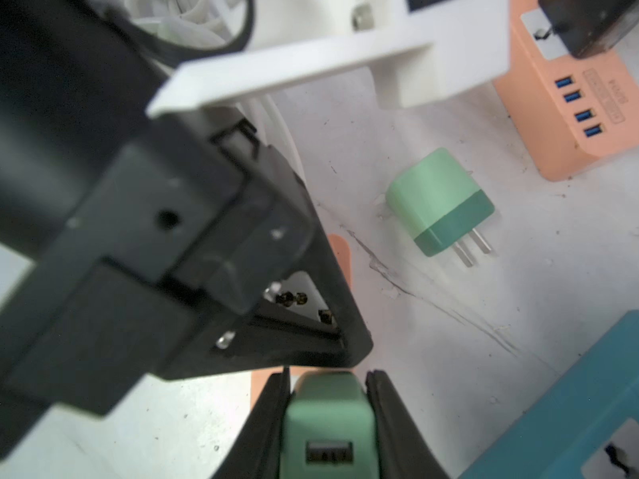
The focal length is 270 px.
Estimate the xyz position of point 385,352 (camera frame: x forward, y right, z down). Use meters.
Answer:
(0.156, 0.039, 0.061)

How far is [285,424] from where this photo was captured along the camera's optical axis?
7.4 centimetres

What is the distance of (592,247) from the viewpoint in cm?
16.0

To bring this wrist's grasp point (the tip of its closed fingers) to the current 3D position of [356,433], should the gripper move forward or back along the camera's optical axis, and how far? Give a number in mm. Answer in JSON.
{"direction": "back", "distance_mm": 24}

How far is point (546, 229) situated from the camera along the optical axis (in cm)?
16.4

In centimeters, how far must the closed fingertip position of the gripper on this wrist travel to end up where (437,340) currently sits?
8.9

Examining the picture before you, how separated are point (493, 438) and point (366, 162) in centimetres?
16.6

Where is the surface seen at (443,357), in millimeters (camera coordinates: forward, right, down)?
(154, 71, 63)

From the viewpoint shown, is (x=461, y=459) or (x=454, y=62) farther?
(x=461, y=459)

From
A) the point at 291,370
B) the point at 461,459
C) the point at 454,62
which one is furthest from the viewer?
the point at 461,459

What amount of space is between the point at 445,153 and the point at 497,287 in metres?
0.08

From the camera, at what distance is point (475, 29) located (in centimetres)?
6.1

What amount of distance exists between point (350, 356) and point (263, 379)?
0.157ft

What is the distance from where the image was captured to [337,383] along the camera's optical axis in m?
0.09

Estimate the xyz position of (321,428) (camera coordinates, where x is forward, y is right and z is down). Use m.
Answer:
(0.073, 0.001, 0.047)

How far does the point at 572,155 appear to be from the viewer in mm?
147

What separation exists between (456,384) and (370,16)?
0.17m

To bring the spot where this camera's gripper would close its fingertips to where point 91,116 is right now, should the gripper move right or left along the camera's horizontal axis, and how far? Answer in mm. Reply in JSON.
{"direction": "left", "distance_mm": 46}

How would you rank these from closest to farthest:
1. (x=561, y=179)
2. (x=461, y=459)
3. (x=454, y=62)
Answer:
(x=454, y=62) < (x=461, y=459) < (x=561, y=179)

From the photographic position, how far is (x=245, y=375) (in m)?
0.16

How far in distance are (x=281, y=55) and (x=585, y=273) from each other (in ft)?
0.67

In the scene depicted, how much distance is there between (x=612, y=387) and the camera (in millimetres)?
123

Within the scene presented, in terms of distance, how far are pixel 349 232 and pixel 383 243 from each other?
22mm

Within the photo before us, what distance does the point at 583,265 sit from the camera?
158 mm

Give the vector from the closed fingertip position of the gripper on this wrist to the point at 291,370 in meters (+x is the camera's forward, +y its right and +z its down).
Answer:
(0.022, -0.015, 0.004)

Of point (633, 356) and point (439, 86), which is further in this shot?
point (633, 356)

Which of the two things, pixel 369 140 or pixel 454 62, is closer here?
pixel 454 62
